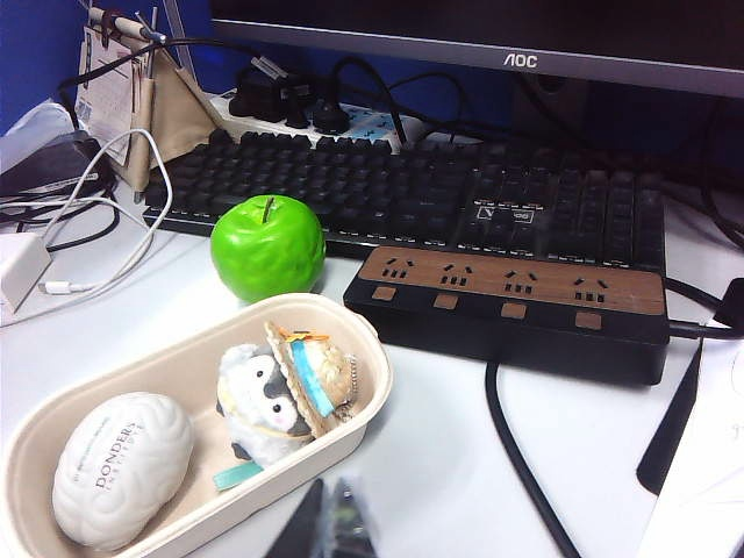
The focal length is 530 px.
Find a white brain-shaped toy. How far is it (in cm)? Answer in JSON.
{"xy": [122, 464], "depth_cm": 24.6}
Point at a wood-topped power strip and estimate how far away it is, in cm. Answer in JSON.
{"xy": [510, 302], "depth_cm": 33.0}
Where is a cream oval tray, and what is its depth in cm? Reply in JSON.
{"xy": [362, 402], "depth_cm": 28.1}
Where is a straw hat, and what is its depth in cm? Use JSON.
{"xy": [319, 378], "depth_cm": 27.0}
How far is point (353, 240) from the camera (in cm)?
41.4
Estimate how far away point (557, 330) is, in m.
0.307
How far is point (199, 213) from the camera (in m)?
0.469
